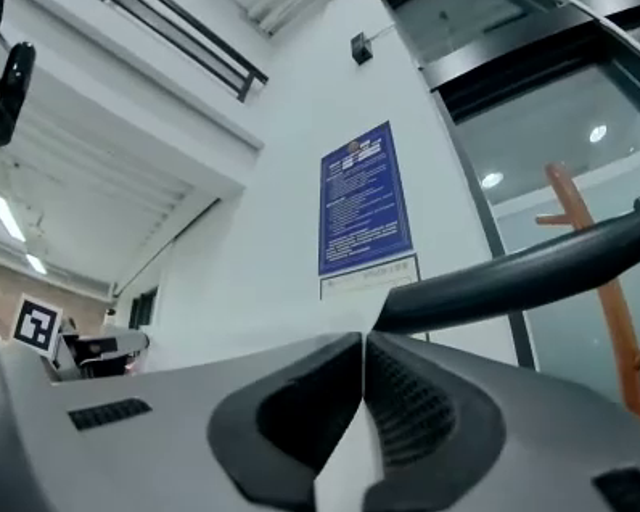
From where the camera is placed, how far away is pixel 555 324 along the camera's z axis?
1.744 feet

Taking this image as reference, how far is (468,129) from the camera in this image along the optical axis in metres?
0.918

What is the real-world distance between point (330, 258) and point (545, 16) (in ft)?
5.033

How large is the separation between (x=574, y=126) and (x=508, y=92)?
1.212ft

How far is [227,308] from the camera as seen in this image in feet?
3.604

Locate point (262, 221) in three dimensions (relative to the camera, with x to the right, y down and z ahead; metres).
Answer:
(-0.256, -0.148, 1.083)

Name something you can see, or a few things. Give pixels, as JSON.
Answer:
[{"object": "cloth", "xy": [341, 482]}]

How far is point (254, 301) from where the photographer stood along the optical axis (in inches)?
37.29

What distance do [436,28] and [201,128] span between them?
75.23 inches

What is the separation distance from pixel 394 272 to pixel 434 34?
197.7 centimetres

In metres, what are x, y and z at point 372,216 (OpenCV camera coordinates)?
(0.140, -0.105, 0.640)

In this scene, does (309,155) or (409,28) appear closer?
(309,155)

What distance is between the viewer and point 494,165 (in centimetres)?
79.8

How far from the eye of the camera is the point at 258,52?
2122 mm

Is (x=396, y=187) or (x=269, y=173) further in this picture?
(x=269, y=173)

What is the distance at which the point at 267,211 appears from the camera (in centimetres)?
107.5

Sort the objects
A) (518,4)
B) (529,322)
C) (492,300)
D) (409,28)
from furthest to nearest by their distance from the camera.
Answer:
(409,28) → (518,4) → (529,322) → (492,300)

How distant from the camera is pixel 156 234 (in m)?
2.496
